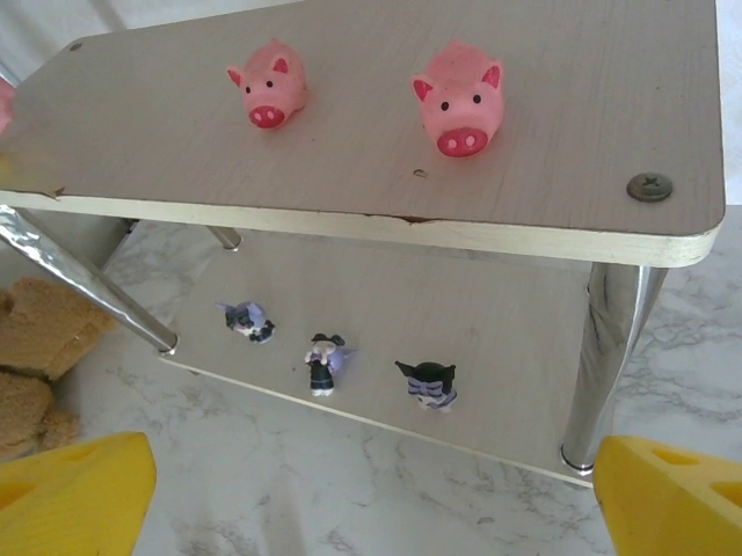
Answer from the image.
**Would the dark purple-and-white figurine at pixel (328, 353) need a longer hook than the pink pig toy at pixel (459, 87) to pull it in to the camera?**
yes

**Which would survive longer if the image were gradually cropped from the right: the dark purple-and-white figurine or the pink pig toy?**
the dark purple-and-white figurine

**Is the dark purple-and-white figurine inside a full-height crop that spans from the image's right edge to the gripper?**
no

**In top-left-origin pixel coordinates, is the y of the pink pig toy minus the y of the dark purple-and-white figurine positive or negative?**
negative

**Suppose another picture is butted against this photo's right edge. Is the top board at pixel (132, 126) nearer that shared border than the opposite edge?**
no

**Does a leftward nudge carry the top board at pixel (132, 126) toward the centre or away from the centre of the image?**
away from the centre

